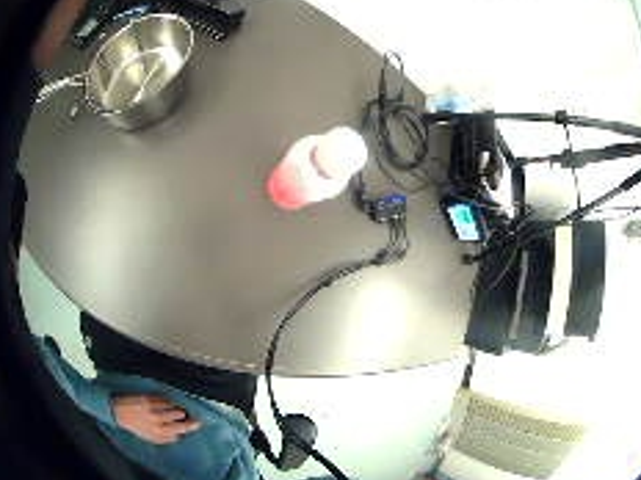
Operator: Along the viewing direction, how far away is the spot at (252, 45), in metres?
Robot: 0.285m.
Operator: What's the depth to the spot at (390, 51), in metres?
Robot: 0.371m.
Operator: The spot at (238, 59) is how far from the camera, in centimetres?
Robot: 27.2cm.
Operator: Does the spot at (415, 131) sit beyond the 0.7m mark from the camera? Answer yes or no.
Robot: No.
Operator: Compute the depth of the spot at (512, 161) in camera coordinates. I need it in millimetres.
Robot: 499mm.
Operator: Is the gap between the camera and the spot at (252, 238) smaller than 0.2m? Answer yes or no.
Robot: No.
